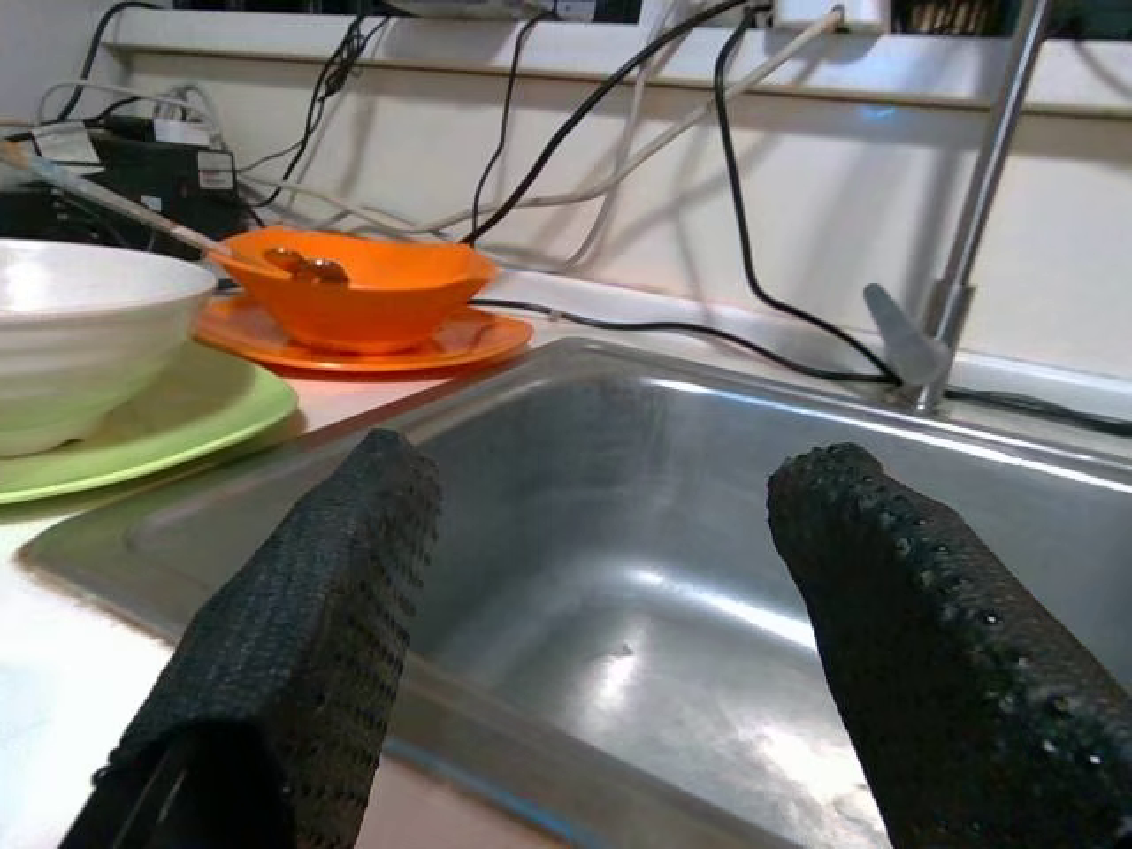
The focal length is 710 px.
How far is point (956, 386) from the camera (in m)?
0.509
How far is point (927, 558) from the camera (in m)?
0.069
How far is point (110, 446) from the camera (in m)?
0.284
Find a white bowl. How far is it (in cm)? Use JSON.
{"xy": [96, 317], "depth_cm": 23.8}
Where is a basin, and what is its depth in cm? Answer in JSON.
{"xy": [611, 600], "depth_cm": 51.4}
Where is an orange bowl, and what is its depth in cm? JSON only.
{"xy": [411, 305], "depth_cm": 42.1}
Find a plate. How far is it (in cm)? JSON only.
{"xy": [214, 398], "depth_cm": 34.1}
